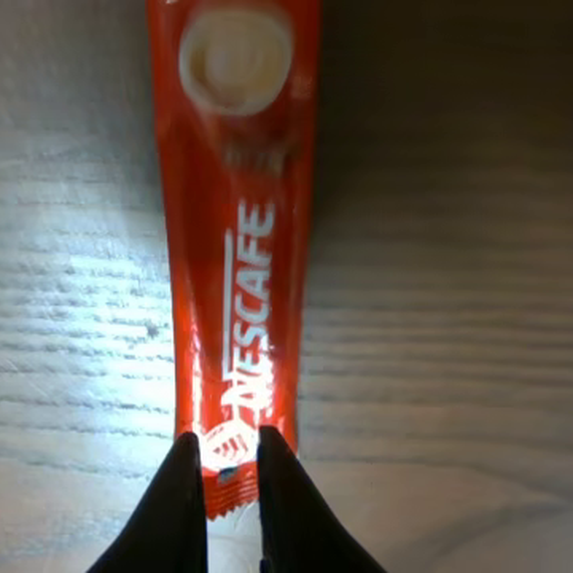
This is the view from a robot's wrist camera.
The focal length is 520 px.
<question>whats the distance to the red packet at pixel column 233, row 46 from the gripper fingers
1. 11 centimeters
2. 7 centimeters</question>
<answer>2</answer>
